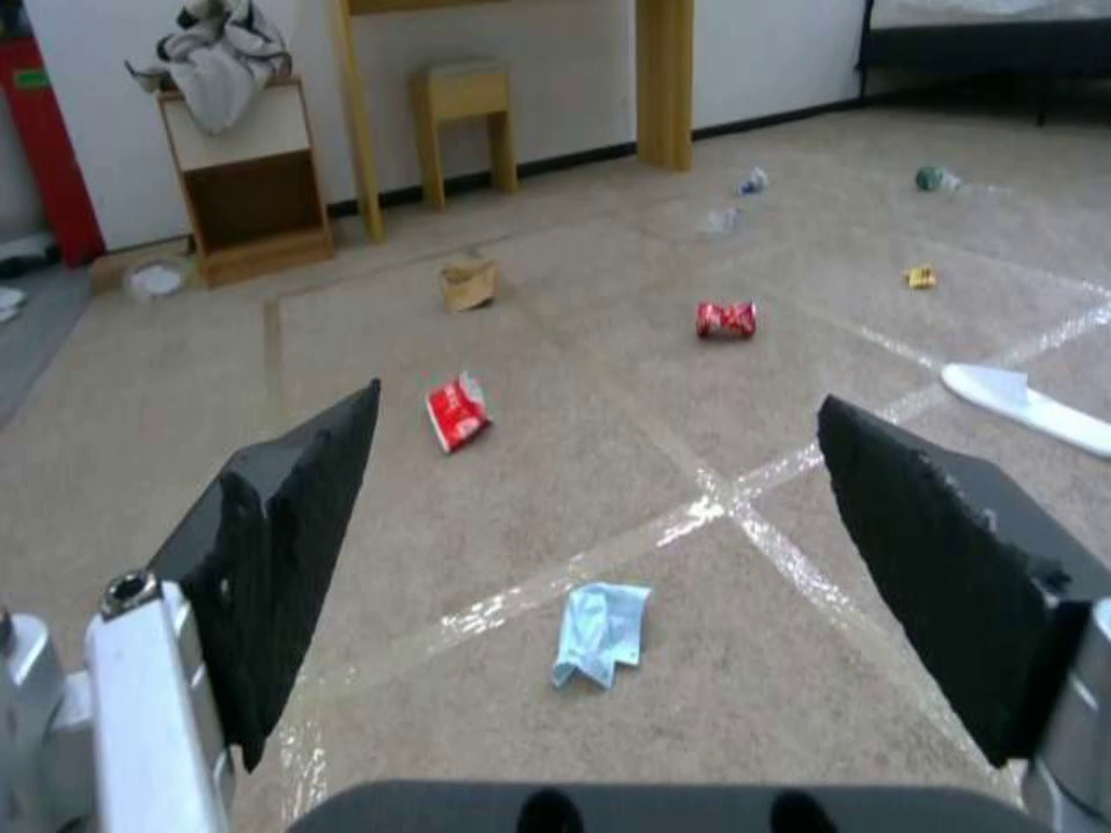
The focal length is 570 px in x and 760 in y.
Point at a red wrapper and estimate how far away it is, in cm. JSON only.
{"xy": [458, 414], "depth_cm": 102.9}
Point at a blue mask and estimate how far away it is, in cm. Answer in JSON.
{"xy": [598, 633], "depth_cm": 65.9}
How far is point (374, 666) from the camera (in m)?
0.672
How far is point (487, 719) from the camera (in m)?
0.611
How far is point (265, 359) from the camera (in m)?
1.355
